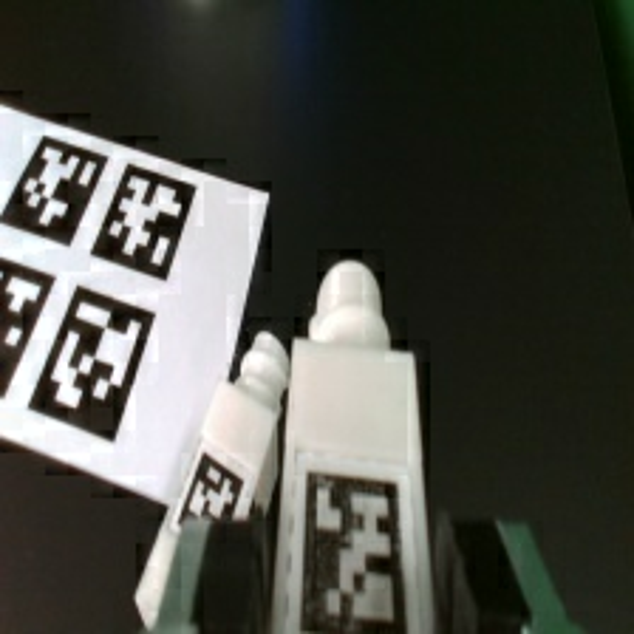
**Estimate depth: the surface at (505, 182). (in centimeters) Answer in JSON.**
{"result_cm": 31.6}

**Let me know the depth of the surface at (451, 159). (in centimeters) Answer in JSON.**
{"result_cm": 32.2}

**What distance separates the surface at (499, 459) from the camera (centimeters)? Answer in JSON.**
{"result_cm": 23.4}

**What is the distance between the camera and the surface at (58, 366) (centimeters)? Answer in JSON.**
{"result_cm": 23.7}

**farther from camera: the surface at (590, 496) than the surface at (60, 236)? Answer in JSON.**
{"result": false}

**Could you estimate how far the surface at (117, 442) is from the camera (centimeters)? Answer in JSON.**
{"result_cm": 22.3}

